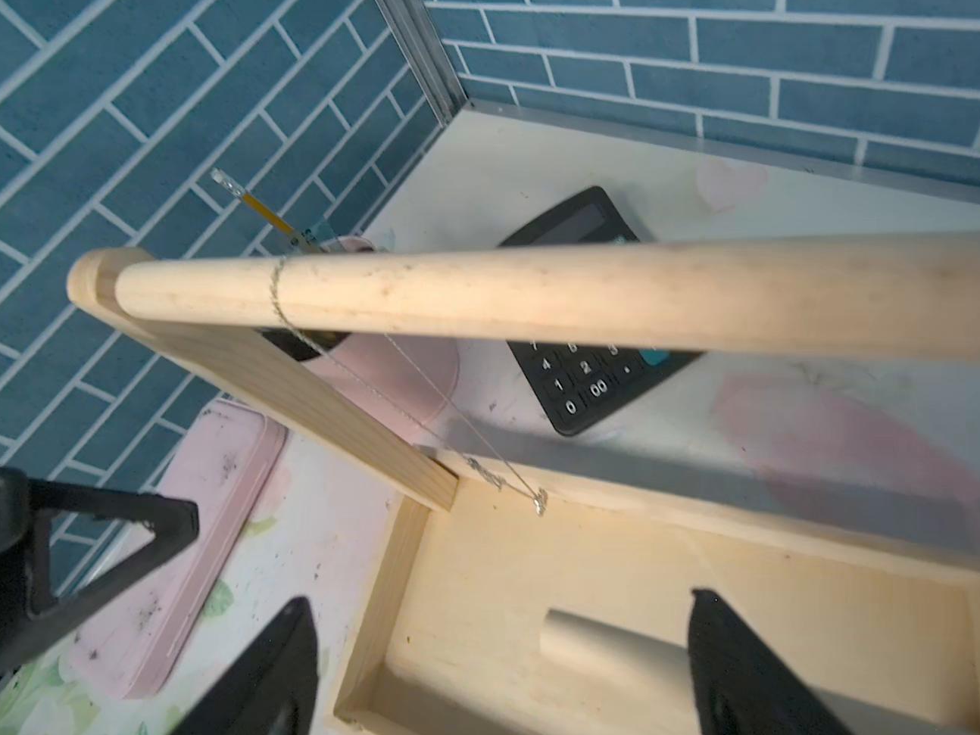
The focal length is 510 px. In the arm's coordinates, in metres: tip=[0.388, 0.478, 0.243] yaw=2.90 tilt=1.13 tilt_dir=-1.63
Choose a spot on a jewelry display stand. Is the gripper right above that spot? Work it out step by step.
Jewelry display stand: pixel (778, 535)
Where the gripper would land: (649, 686)
Offset right in the image ≈ 0.075 m
Offset up in the image ≈ 0.057 m
Image right, in the arm's axes = (cos(yaw), sin(yaw)) = (cos(2.90), sin(2.90)) = (-0.971, 0.239)
Image up, in the arm's axes = (-sin(yaw), cos(yaw)) = (-0.239, -0.971)
Move = offset right * image right + offset up * image up = 0.075 * (-0.971, 0.239) + 0.057 * (-0.239, -0.971) = (-0.086, -0.037) m
New position = tip + move = (0.388, 0.478) + (-0.086, -0.037) = (0.302, 0.441) m
Distance to move = sqrt((-0.086)^2 + (-0.037)^2) = 0.094 m
Lined up (within 0.02 m)? 0.094 >= 0.02, so no
